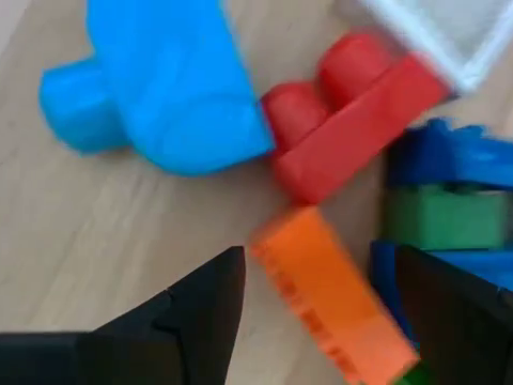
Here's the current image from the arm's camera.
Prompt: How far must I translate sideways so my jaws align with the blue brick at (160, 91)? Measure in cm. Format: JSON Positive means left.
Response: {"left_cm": 4.6}

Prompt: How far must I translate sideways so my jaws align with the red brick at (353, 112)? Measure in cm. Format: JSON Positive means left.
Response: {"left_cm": -1.2}

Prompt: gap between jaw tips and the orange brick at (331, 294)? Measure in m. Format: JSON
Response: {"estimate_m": 0.013}

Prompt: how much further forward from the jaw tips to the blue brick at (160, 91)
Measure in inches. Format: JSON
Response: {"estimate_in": 0.3}

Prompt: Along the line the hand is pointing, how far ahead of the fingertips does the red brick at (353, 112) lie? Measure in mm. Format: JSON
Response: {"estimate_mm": 22}

